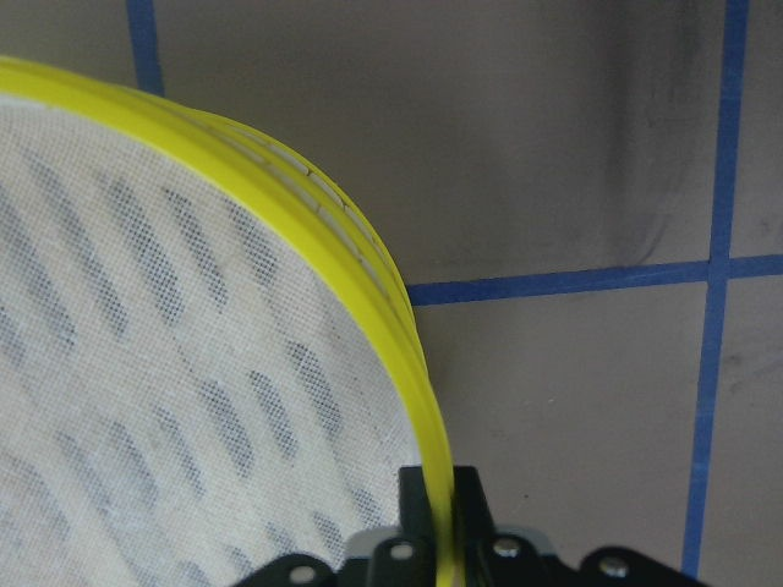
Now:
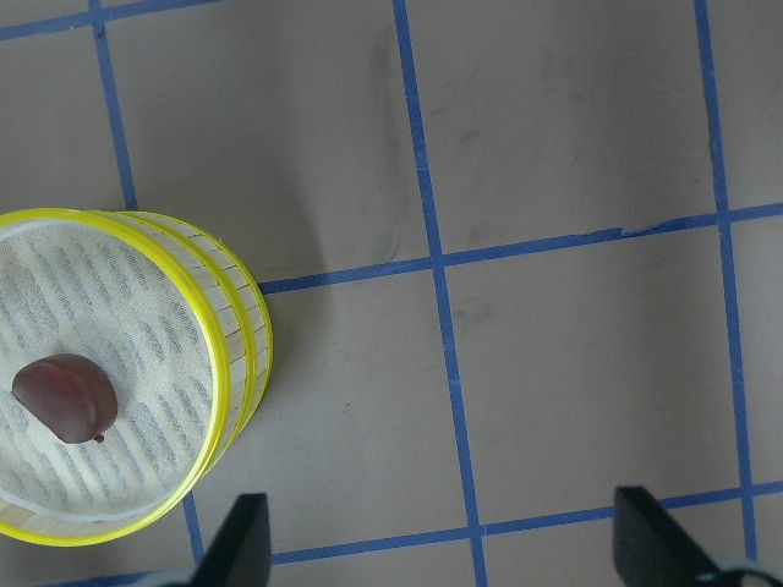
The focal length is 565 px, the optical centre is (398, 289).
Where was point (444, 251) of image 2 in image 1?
[734, 253]
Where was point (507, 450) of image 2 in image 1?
[752, 566]
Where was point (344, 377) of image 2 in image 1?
[525, 451]
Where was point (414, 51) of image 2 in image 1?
out of view
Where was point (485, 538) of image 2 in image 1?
out of view
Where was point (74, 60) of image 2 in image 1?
out of view
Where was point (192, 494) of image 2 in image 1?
out of view
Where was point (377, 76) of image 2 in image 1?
out of view
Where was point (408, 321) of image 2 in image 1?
[648, 366]
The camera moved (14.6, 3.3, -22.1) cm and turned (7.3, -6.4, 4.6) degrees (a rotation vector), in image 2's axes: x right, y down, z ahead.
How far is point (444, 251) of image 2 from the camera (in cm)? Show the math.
Match in image 1: (734, 253)
Lens distortion: small
Corrected for the turn = (734, 253) rotated by (-7.3, 6.4, -4.6) degrees = (823, 294)
Parallax in x = 823 - 444 = 379 px
Pixels from centre = 823 - 398 = 425 px
Depth = (focal length * move right - pixels from centre * move ahead) / parallax = (565 * 14.6 - 425 * (-22.1)) / 379 = (8249 - (-9392.5)) / 379 = 17641.5 / 379 = 46.5 cm
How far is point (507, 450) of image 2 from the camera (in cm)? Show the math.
Match in image 1: (752, 566)
Lens distortion: small
Corrected for the turn = (752, 566) rotated by (-7.3, 6.4, -4.6) degrees = (908, 654)
Parallax in x = 908 - 507 = 401 px
Pixels from centre = 908 - 398 = 510 px
Depth = (focal length * move right - pixels from centre * move ahead) / parallax = (565 * 14.6 - 510 * (-22.1)) / 401 = (8249 - (-11271)) / 401 = 19520 / 401 = 48.7 cm
